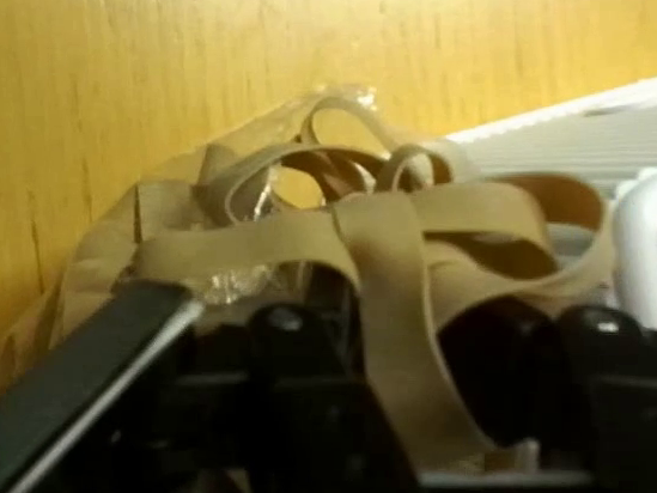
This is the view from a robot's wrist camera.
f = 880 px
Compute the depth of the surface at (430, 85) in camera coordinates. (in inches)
Looks like 13.7 in.
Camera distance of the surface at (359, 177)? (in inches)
8.4 in, roughly.
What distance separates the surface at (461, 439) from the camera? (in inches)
That's 5.6 in.
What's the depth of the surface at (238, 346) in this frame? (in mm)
Roughly 128 mm from the viewpoint.
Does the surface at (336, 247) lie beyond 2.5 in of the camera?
Yes
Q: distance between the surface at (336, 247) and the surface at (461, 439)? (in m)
Roughly 0.036 m in a straight line.
